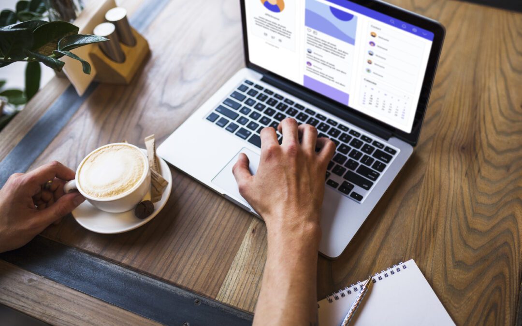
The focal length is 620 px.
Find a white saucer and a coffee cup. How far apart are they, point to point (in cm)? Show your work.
White saucer: at (121, 219), depth ~ 85.8 cm
Coffee cup: at (112, 177), depth ~ 83.8 cm
Gap across the image ~ 5.7 cm
Depth gap = 85.8 - 83.8 = 2.0 cm
Straight-line distance = sqrt(gap across the image**2 + depth gap**2) = sqrt(5.7**2 + 2.0**2) = 6.0 cm
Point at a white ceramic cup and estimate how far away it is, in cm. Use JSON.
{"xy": [120, 200], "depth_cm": 81.9}
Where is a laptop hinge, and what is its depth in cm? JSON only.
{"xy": [328, 106], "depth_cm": 96.9}
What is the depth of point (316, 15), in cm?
87.3
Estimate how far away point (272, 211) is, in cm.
82.6
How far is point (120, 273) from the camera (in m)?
0.83
